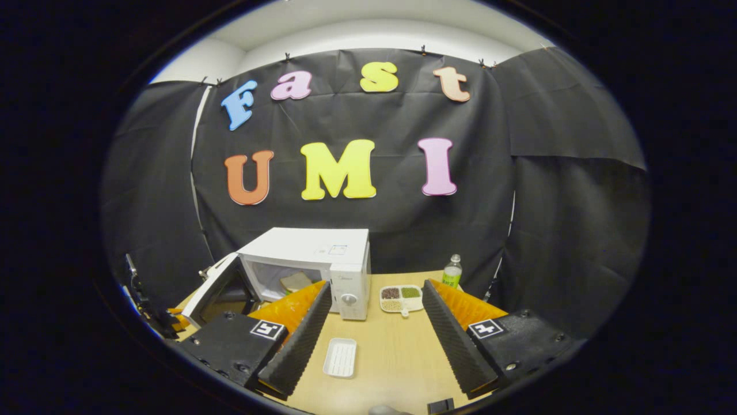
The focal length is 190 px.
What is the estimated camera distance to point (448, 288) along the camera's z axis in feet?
0.394

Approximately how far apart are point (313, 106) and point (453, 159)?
73.9cm

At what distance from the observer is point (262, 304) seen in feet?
1.684

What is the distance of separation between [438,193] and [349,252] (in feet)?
1.761

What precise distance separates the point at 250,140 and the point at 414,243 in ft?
3.303

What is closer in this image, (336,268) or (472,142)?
(336,268)

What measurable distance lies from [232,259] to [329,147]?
671mm

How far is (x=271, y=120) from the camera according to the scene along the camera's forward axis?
71.1cm

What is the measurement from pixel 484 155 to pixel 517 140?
0.239 metres

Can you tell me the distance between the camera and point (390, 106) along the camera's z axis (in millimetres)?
759

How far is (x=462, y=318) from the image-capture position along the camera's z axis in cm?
8.1

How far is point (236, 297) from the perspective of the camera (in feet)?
1.338

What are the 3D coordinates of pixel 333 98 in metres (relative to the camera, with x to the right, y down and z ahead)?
(-0.190, -0.632, 0.744)

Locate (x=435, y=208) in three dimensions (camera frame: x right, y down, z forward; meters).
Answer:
(0.297, -0.018, 0.836)

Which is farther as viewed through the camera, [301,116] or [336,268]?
[301,116]

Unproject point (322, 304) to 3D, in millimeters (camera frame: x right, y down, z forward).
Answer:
(-35, 75, 115)

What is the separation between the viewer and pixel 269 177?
0.786 meters

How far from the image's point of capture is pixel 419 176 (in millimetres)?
811

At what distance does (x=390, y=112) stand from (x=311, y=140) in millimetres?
407

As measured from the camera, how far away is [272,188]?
0.798m
